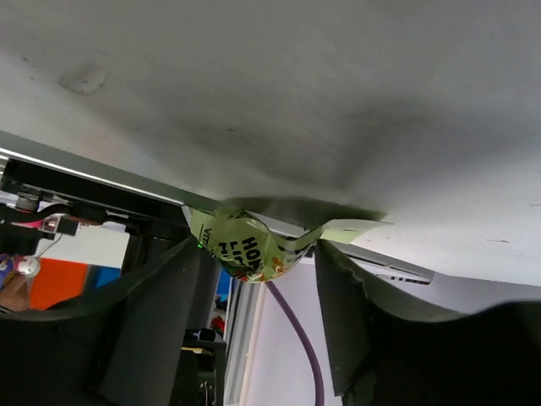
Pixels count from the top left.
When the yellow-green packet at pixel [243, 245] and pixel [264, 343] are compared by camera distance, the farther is pixel [264, 343].
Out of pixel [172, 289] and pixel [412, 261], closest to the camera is pixel [172, 289].
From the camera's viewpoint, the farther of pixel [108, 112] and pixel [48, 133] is pixel [48, 133].
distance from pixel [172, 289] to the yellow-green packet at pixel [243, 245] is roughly 3.1 cm
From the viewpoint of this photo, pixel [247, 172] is 8.7 cm away.
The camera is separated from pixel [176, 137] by 7.0 cm.
